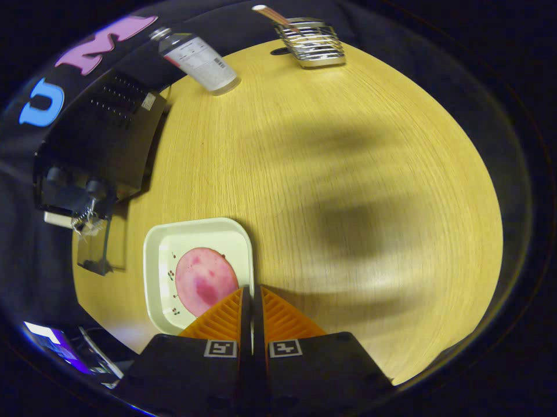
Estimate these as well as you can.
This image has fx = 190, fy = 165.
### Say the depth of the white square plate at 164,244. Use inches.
7.5

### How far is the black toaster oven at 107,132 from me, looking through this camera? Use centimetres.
16.3

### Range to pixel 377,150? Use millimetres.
140

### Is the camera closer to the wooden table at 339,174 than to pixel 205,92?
Yes

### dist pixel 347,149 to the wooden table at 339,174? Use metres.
0.029

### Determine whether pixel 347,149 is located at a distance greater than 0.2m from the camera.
No

